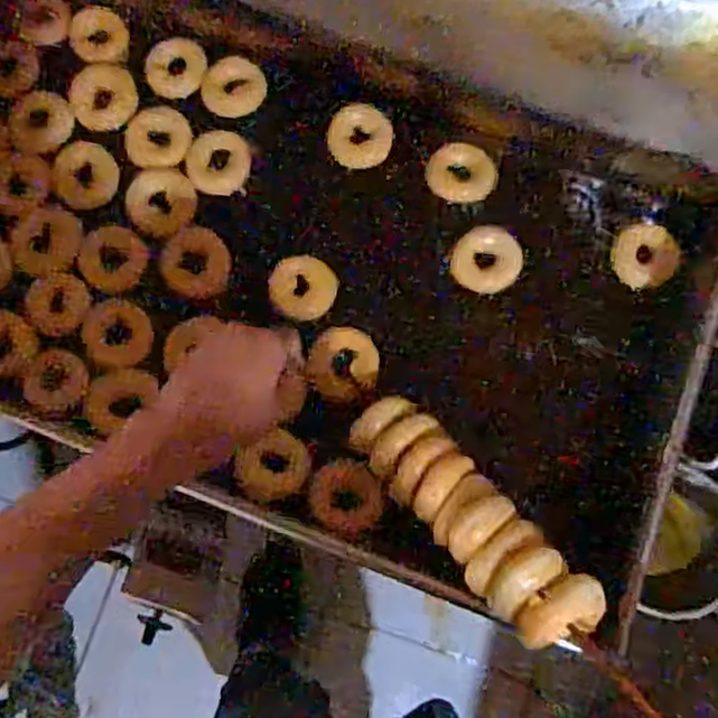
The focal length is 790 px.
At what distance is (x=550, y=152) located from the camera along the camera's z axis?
0.843 metres

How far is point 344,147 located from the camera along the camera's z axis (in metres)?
0.867

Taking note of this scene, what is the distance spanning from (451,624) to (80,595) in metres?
0.702

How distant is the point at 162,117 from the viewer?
0.861 metres

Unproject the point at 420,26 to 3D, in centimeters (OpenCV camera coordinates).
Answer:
(6.2, -34.4, 81.4)

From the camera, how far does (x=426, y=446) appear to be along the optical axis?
72.9cm

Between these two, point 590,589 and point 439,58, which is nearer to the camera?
point 590,589

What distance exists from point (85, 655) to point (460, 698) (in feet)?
2.318

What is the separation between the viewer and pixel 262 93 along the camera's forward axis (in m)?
0.860

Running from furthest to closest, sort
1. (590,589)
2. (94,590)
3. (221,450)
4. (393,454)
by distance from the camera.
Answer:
(94,590), (221,450), (393,454), (590,589)

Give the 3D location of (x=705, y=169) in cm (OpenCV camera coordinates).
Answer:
(34.5, -19.0, 80.7)

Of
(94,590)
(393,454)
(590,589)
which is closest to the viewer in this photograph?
(590,589)

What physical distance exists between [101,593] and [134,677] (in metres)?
0.177

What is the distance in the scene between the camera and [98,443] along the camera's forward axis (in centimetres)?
87.1

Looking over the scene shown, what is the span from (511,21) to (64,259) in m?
0.526

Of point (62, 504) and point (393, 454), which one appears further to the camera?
point (62, 504)

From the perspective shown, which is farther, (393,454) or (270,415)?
(270,415)

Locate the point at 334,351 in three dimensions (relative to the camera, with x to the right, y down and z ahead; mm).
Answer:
(-27, -8, 819)

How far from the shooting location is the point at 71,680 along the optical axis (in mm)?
1436

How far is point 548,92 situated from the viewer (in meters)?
0.819

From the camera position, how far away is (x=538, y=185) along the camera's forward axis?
0.857 meters

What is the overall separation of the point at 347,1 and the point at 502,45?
0.166 m

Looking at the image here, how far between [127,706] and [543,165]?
125.1 centimetres
